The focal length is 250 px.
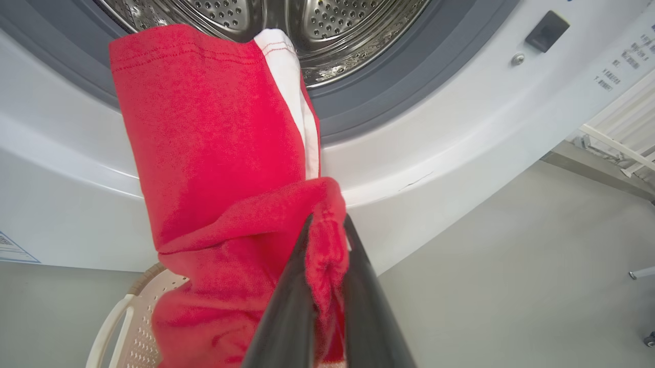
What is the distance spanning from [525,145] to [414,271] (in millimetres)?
508

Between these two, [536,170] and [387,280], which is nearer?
[387,280]

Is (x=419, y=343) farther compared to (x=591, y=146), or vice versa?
(x=591, y=146)

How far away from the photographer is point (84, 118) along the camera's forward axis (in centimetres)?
20.0

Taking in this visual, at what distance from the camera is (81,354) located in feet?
1.001

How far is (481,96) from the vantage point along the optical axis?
20.0cm

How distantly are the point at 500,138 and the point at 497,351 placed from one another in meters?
0.674

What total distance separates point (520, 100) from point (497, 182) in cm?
9.1

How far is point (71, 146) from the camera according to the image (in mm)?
224

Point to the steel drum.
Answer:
(327, 30)

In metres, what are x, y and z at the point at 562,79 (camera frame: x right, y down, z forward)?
(0.176, -0.088, 0.178)

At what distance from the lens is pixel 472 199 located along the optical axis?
27.3 centimetres

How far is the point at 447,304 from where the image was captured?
648mm

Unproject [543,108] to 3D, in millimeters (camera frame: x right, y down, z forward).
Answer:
(176, -72, 196)

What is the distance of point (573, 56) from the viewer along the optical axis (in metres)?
0.165

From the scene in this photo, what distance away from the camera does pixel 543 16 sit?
0.492ft
